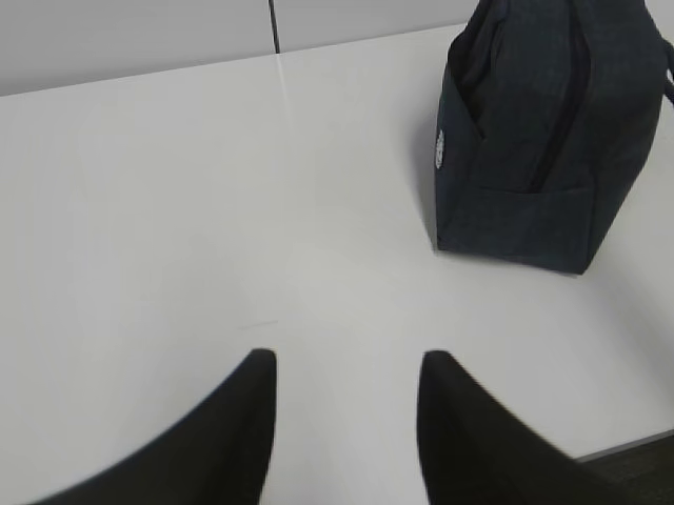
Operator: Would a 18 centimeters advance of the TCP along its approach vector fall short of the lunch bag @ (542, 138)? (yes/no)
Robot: yes
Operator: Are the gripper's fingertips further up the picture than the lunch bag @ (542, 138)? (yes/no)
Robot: no
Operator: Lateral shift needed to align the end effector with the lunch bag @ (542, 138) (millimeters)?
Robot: 140 millimeters right
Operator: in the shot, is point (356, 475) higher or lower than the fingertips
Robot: lower
